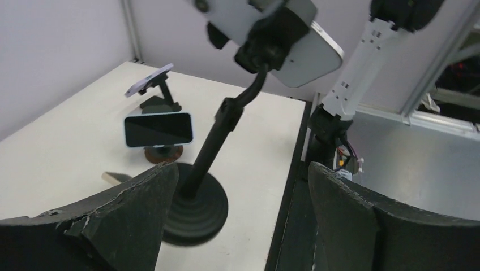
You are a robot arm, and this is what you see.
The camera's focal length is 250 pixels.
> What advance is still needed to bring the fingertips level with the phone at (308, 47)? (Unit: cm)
9.5
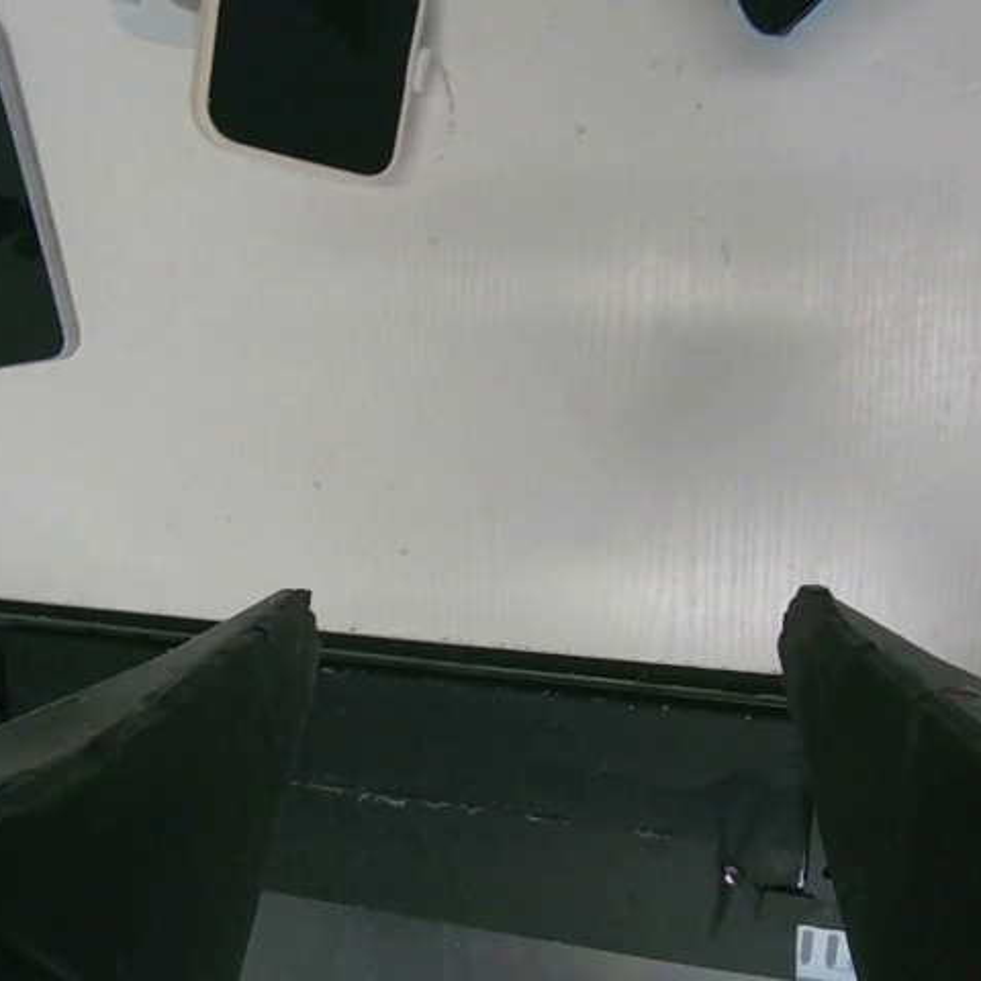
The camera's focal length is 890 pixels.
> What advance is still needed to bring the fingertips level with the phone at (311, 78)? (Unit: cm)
22.5
